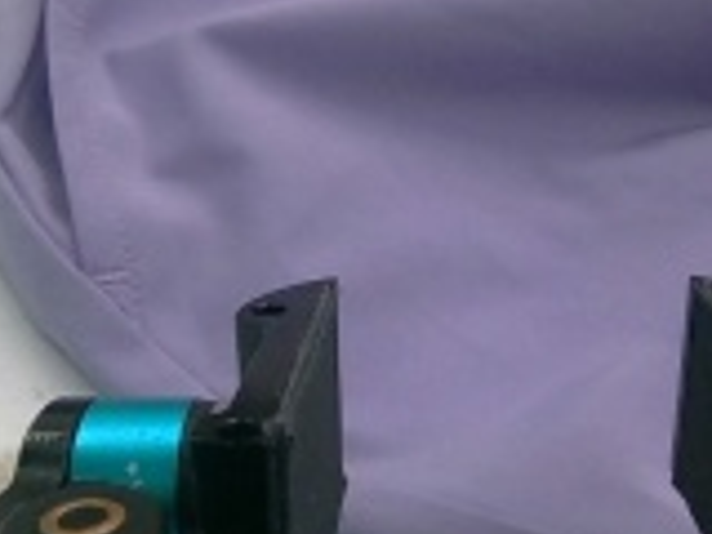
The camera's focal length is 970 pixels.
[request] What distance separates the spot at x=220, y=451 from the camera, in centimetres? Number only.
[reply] 7.6
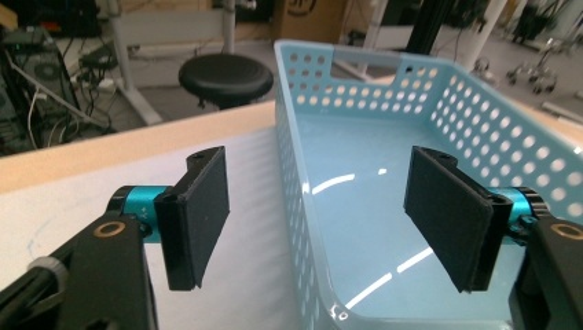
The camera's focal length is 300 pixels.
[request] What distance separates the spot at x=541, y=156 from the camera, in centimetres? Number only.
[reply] 25.0
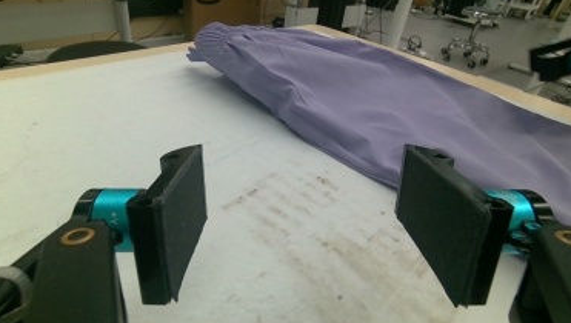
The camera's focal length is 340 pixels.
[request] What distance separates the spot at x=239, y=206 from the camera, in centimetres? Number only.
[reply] 19.3
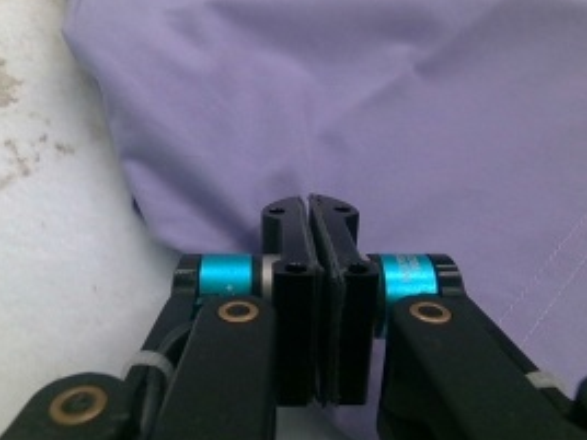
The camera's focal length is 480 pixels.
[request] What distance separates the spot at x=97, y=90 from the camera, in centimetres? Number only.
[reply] 13.6
